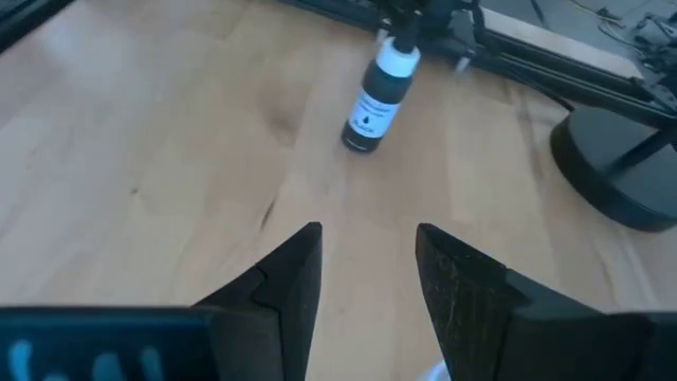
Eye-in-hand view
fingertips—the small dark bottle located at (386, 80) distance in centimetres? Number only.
16.5
